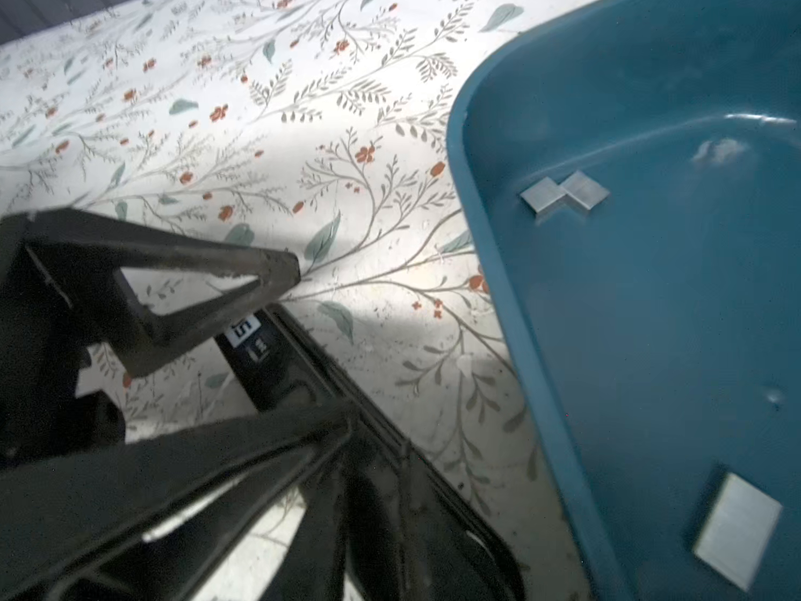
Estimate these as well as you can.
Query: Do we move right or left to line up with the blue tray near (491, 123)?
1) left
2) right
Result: 2
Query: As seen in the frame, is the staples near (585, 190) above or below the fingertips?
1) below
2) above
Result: 2
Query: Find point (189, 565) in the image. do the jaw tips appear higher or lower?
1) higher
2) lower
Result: 1
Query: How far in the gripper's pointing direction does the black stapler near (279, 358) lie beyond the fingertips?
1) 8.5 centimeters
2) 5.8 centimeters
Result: 2
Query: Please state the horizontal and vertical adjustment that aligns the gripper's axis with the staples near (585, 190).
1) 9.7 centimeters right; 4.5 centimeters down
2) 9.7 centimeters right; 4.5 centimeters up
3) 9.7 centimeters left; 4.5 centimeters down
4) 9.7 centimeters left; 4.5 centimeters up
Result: 2
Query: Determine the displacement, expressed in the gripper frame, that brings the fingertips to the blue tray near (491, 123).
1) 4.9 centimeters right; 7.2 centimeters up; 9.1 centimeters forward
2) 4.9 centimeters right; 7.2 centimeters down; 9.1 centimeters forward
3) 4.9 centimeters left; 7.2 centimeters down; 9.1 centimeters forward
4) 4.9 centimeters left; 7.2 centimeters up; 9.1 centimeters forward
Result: 1
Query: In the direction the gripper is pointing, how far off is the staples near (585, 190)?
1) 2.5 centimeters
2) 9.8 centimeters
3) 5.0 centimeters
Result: 2
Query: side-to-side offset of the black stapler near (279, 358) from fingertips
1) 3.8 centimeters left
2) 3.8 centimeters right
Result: 1
